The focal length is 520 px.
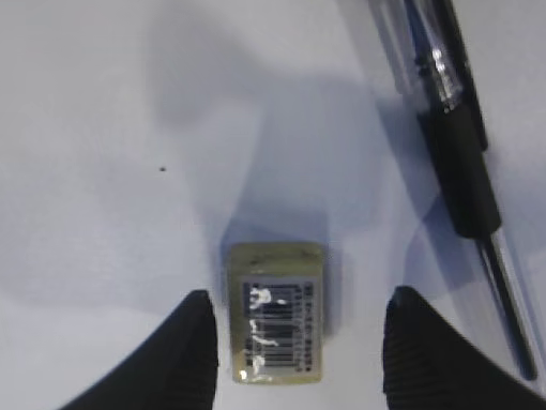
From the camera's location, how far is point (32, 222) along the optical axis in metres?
0.127

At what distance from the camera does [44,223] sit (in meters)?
0.127

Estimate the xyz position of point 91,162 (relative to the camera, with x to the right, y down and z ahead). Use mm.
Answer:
(-40, -10, 120)

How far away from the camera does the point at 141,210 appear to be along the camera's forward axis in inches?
4.88

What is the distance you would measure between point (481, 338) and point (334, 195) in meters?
0.054

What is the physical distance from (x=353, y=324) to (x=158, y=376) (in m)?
0.063

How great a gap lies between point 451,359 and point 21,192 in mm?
99

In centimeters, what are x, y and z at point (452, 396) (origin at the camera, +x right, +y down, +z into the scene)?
(2.6, 2.8, 7.5)

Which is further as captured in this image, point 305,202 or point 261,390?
point 261,390

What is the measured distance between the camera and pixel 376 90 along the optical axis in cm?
10.9

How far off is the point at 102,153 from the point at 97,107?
0.010 meters

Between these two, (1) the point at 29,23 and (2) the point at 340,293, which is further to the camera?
(2) the point at 340,293

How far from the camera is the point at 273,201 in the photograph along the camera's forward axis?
12.1cm

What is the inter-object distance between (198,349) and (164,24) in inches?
2.54

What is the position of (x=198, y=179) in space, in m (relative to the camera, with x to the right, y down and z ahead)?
(-0.017, -0.006, 0.120)

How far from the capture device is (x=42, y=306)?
0.136 meters

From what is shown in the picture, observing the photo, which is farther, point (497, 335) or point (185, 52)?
point (497, 335)

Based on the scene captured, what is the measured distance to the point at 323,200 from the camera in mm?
120

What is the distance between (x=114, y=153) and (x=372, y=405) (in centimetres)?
9.3

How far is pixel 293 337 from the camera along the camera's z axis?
0.121m

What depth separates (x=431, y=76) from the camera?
0.332ft
